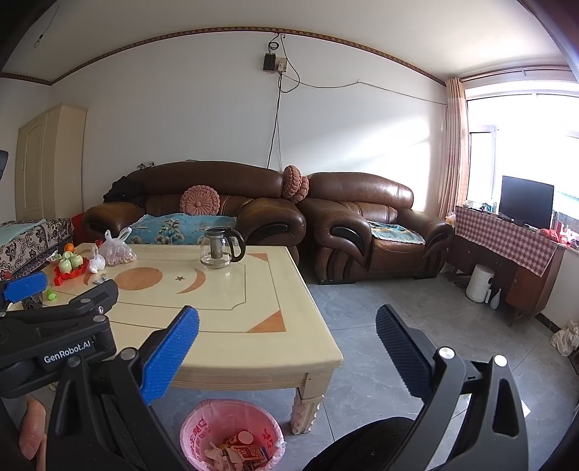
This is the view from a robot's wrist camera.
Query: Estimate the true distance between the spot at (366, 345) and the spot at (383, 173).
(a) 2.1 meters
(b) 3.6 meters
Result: a
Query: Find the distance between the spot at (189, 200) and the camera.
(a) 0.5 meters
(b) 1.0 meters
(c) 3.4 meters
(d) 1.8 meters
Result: d
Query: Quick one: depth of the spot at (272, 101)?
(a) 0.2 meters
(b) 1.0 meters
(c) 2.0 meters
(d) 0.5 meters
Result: c
